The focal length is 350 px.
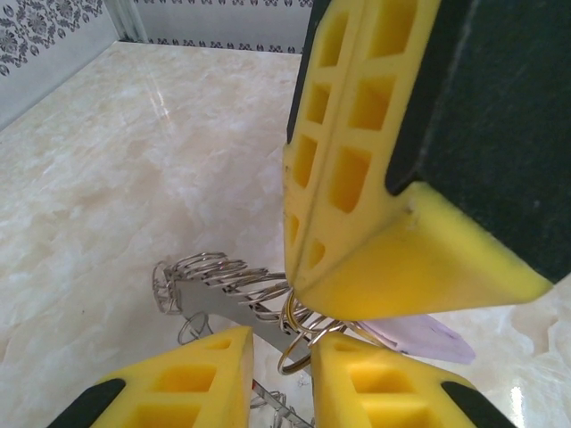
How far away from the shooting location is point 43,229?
34.9 cm

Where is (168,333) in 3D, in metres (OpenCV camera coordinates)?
(-0.085, 0.089, 0.268)

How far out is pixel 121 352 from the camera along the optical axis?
26.1cm

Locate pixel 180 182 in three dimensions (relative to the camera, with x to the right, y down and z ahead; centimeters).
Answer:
(-10.5, -3.7, 37.3)

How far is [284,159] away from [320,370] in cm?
4.9

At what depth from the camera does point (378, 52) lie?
5.5 centimetres

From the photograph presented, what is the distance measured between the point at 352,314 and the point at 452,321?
21.7 cm

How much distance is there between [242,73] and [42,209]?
313mm

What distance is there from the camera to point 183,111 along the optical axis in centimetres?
46.0

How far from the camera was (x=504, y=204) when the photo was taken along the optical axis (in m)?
0.045

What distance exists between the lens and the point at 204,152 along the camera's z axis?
40.2 cm

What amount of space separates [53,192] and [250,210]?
0.228m

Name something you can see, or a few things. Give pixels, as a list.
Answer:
- flat grey metal keyring (223, 299)

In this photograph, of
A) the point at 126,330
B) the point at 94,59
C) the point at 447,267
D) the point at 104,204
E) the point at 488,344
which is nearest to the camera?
the point at 447,267

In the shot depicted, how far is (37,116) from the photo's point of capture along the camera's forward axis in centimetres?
49.0

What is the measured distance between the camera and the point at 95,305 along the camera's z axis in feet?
0.948

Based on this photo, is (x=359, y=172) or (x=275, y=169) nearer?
(x=359, y=172)
